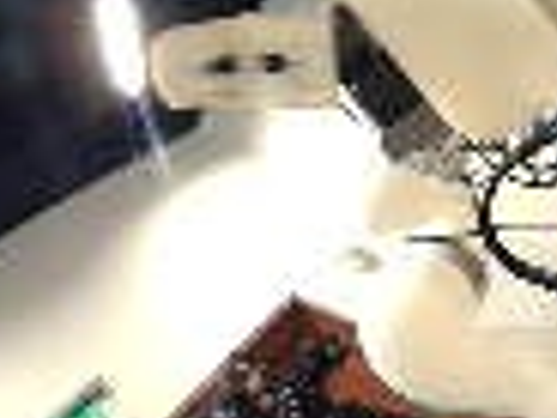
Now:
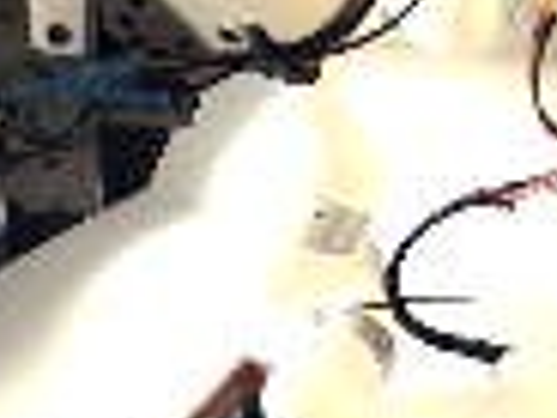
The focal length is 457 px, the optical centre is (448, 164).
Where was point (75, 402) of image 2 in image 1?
[127, 339]
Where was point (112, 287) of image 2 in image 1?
[165, 227]
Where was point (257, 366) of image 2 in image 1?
[305, 306]
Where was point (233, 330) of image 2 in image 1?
[284, 271]
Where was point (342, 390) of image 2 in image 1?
[440, 334]
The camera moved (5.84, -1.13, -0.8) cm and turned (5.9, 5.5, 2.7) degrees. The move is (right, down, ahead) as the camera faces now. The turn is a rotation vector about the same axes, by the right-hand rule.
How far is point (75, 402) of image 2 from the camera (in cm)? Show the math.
Same point in image 1: (127, 339)
Lens distortion: too large to triangulate
Depth ~ 126.7 cm
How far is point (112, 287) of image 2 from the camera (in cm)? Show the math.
Same point in image 1: (165, 227)
Lens distortion: too large to triangulate
Depth ~ 190.2 cm
